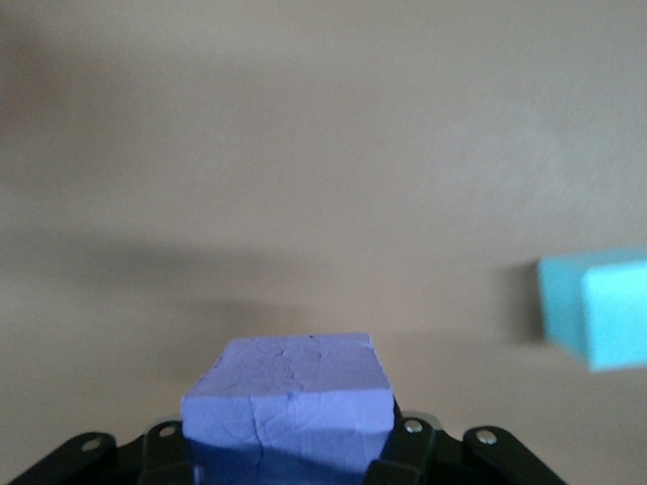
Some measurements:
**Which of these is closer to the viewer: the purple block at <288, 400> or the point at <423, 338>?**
purple block at <288, 400>

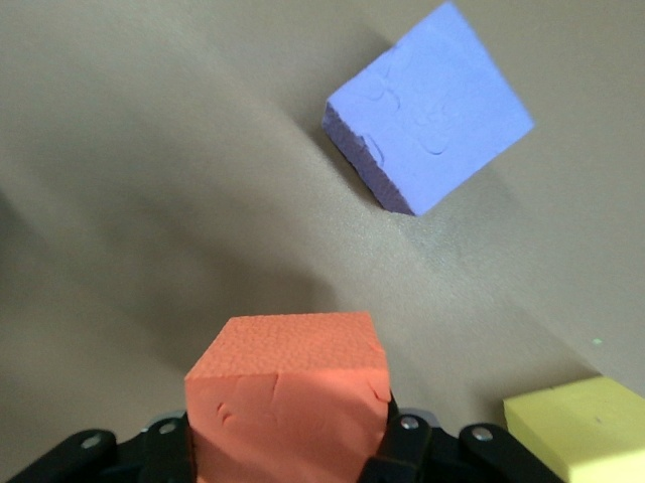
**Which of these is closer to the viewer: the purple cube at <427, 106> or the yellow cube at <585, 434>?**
purple cube

